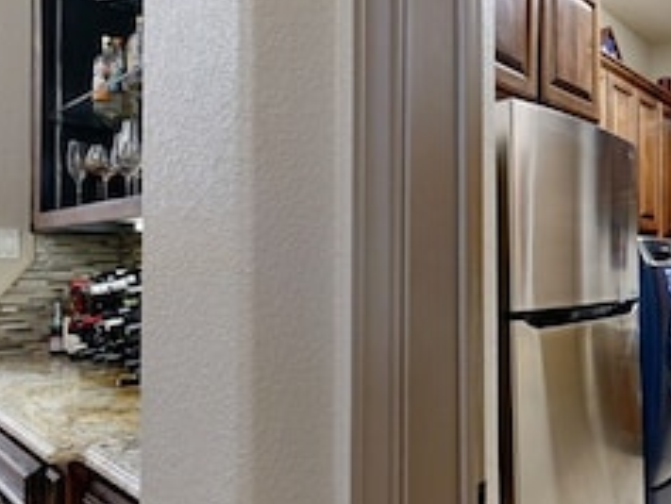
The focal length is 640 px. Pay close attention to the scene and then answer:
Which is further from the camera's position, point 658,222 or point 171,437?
point 658,222

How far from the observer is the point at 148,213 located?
0.89 m

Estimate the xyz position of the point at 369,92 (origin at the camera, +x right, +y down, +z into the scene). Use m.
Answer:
(0.05, -0.19, 0.77)

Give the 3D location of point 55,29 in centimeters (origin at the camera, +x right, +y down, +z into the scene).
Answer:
(-95, -76, 233)

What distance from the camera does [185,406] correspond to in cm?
81

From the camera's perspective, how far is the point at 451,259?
2.67 feet

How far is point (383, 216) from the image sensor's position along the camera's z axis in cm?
76

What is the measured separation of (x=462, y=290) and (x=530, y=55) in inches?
47.9

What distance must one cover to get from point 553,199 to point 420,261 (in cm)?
94

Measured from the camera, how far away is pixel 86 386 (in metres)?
1.92

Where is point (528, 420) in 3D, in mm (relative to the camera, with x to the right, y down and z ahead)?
(472, 408, 1515)

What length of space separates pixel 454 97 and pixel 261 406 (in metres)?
0.45

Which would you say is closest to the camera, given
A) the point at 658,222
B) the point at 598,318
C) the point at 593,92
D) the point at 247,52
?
the point at 247,52

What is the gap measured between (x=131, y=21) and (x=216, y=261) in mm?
1947

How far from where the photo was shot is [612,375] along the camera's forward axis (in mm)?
1816

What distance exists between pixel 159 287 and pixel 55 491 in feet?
2.30

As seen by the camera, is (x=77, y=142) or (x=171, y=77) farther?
(x=77, y=142)

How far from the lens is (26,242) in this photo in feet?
8.19

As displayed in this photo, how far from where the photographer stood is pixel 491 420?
1284 millimetres

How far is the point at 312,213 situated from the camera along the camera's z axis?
78 cm

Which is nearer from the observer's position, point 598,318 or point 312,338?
point 312,338

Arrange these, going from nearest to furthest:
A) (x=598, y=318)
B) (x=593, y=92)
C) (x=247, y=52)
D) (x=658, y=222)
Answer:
(x=247, y=52)
(x=598, y=318)
(x=593, y=92)
(x=658, y=222)

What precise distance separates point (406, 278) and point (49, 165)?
6.54 feet
